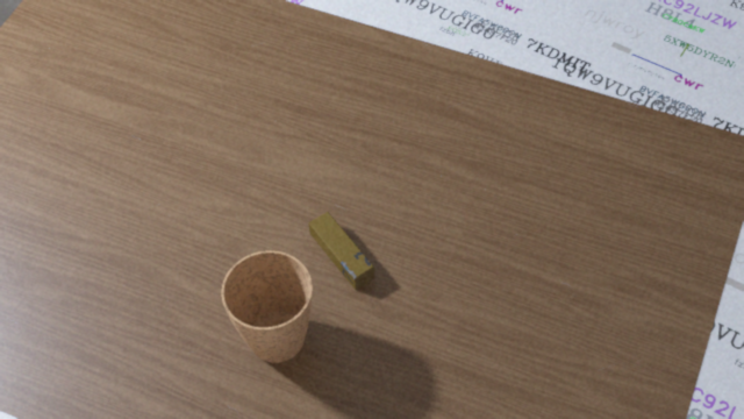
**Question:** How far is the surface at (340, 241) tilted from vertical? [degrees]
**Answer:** 90

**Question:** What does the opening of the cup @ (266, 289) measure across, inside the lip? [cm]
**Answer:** 5.6

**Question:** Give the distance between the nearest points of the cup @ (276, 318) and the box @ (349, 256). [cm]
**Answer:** 4.2

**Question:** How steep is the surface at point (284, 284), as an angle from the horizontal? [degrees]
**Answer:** 81

